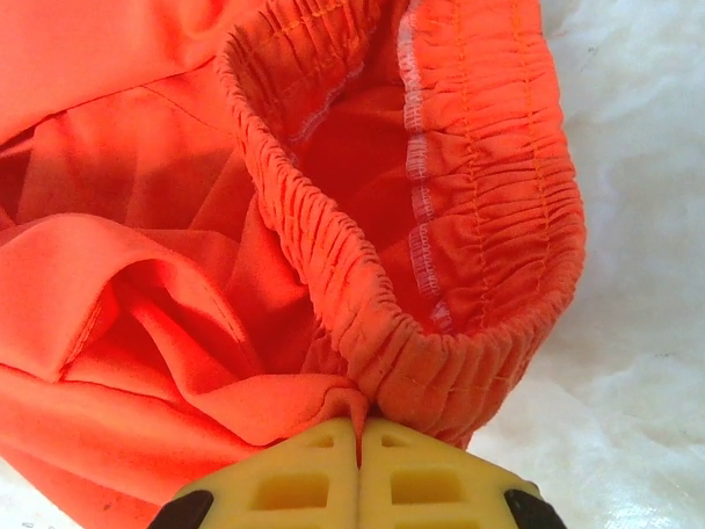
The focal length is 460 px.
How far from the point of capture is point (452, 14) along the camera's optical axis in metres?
0.156

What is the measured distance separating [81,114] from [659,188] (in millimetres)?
251

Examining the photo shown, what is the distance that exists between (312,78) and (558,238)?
0.323 ft

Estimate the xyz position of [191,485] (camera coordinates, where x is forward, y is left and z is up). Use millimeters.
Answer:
(65, 23, -32)

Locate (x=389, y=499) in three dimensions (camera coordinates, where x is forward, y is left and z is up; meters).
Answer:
(0.062, -0.005, -0.032)

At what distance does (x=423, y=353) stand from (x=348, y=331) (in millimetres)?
16

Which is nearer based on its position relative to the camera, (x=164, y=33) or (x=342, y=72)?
(x=342, y=72)

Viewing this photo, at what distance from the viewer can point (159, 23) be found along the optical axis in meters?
0.207

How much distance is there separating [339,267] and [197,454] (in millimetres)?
54

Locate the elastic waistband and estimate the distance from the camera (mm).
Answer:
(469, 288), 147 mm

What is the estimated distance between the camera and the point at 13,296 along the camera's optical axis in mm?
114

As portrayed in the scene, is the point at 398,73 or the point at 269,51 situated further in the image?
the point at 398,73

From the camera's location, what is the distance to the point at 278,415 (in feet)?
0.303

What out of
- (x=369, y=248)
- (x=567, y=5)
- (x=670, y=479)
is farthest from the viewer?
(x=567, y=5)

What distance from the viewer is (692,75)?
16.5cm

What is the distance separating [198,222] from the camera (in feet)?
0.616

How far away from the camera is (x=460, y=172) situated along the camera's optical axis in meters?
0.154

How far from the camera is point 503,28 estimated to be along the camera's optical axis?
150mm
